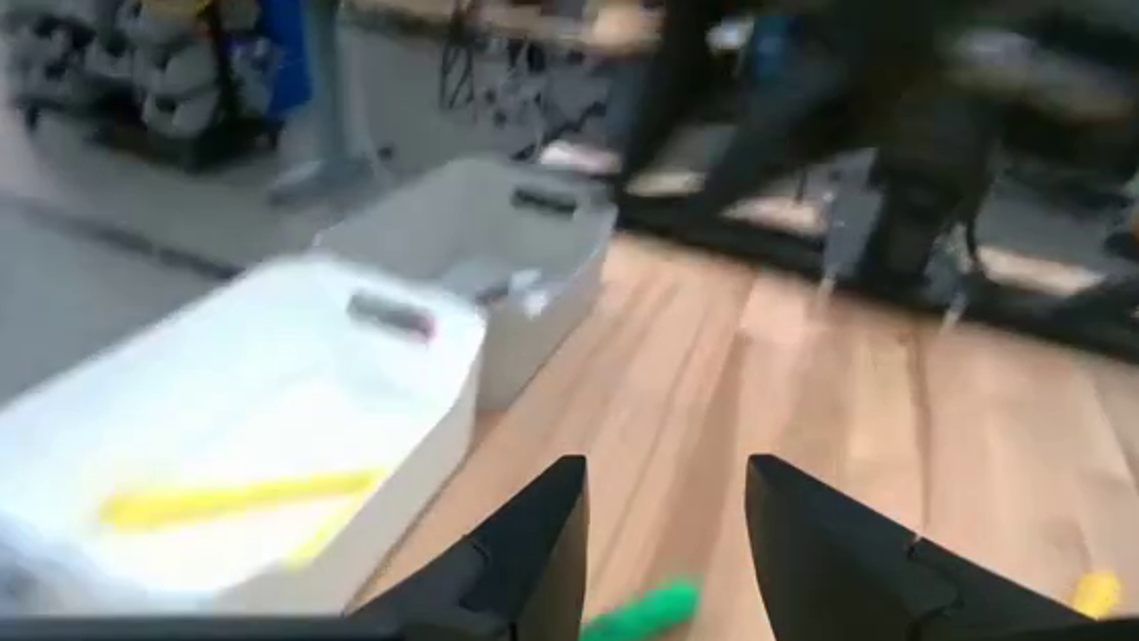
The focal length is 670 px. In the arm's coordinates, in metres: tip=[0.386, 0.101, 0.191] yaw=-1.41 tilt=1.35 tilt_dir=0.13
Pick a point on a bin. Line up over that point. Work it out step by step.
Bin: at (220, 439)
Where the gripper would land: below the picture
Gap right in the picture ~ -0.205 m
Gap up in the picture ~ 0.199 m
Picture right, in the arm's axes = (cos(yaw), sin(yaw)) = (cos(-1.41), sin(-1.41)) = (0.160, -0.987)
Picture up, in the arm's axes = (-sin(yaw), cos(yaw)) = (0.987, 0.160)
Move = gap right * picture right + gap up * picture up = -0.205 * (0.160, -0.987) + 0.199 * (0.987, 0.160) = (0.164, 0.234) m
Goal = tip + move = (0.386, 0.101) + (0.164, 0.234) = (0.550, 0.335) m
Length of the move = sqrt(0.164**2 + 0.234**2) = 0.286 m
Already lined up (within 0.02 m)? 0.286 >= 0.02, so no
